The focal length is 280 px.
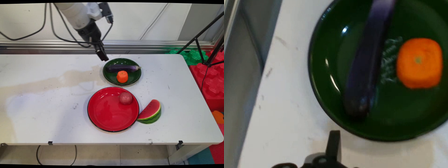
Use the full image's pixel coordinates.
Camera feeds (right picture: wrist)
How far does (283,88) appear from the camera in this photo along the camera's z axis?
444 mm

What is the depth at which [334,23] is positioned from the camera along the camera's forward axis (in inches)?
16.45

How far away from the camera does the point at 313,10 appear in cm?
44.8

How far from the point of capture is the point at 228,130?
0.76 m

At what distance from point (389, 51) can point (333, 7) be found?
10.1 cm

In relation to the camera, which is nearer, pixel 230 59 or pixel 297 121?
pixel 297 121

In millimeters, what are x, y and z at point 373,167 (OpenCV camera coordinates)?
(52, 115, 386)

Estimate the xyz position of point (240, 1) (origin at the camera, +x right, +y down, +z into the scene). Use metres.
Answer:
(-0.176, -0.152, 0.540)

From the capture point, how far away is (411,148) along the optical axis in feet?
1.23

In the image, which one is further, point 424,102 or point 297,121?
point 297,121

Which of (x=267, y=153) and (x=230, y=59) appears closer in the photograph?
(x=267, y=153)

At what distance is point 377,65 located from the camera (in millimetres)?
381

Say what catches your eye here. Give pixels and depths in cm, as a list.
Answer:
- tangerine (419, 63): 34.1 cm
- eggplant (366, 70): 37.0 cm
- green plate (434, 4): 37.9 cm

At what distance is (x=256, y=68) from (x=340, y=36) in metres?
0.44

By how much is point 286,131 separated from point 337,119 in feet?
0.31

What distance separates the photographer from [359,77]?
0.37 metres

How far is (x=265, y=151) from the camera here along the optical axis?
0.44 metres

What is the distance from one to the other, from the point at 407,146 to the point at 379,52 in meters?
0.13
